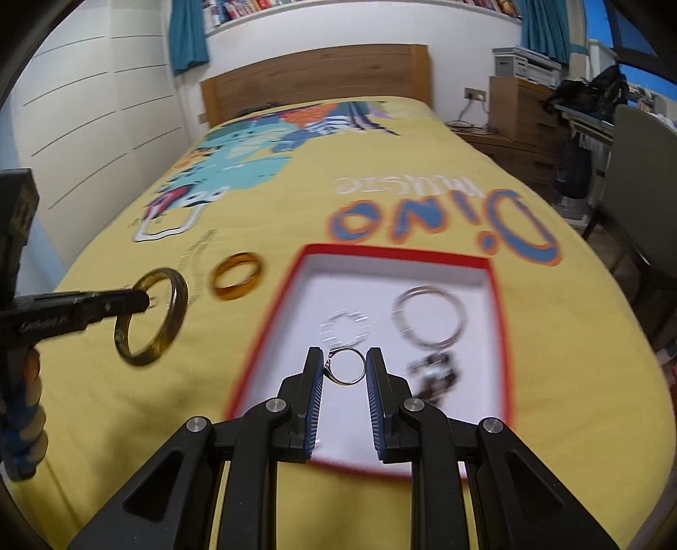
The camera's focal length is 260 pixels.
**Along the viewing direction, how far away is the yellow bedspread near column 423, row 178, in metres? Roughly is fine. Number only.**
0.47

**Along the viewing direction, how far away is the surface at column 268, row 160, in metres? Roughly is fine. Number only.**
0.70

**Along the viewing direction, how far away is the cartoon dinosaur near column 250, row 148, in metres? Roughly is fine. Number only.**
0.89

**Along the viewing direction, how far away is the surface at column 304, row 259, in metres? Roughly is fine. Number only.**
0.29

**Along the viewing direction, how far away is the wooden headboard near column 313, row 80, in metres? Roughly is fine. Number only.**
1.27

